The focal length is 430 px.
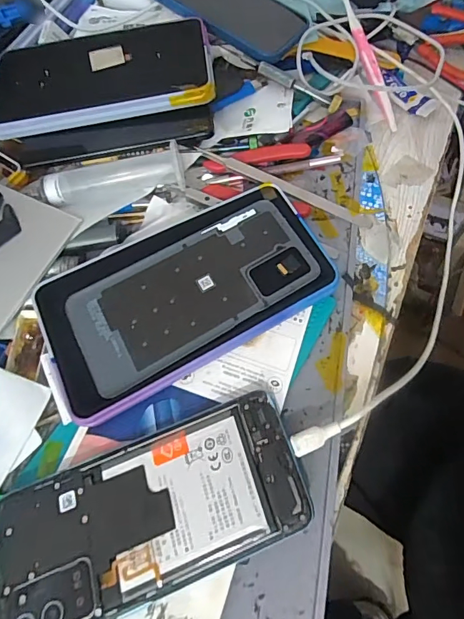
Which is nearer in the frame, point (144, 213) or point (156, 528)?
point (156, 528)

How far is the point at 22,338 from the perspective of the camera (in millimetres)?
306

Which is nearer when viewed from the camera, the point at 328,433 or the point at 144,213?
the point at 328,433

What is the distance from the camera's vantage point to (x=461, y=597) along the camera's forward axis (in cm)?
33.6

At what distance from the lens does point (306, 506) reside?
0.25 metres

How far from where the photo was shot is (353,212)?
1.051 ft

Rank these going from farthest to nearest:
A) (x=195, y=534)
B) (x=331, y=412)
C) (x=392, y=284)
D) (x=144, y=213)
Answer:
(x=144, y=213)
(x=392, y=284)
(x=331, y=412)
(x=195, y=534)

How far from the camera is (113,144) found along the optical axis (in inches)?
14.47

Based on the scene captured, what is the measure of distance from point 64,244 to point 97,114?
0.11 m

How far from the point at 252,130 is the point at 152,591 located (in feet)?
1.00

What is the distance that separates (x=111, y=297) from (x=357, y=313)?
170 mm

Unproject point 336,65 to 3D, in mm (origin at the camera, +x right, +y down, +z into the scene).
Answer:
(105, -244, 381)

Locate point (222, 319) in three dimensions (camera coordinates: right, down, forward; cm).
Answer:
(-0.5, 0.3, 28.9)

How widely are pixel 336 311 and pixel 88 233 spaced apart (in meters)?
0.19

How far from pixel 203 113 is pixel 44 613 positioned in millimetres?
328

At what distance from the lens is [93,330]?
0.29 meters

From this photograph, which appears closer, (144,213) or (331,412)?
(331,412)

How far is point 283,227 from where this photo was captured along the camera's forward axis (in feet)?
1.01

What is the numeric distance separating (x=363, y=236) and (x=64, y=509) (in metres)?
0.26

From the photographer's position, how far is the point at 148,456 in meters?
0.27

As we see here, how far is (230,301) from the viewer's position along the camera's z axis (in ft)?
0.96

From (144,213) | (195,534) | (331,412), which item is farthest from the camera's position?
(144,213)

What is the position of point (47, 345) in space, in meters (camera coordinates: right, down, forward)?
(-0.113, 0.018, 0.285)
